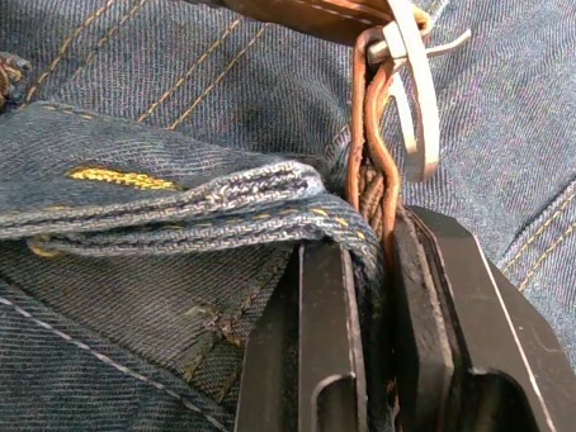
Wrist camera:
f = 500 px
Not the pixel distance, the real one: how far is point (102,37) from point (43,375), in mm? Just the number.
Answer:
77
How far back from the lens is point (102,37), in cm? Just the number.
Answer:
12.2
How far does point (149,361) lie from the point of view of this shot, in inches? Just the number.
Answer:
4.0
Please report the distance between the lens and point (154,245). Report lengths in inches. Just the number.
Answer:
3.1
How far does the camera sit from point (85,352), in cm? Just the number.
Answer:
10.1
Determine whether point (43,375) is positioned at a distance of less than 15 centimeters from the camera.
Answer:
Yes.
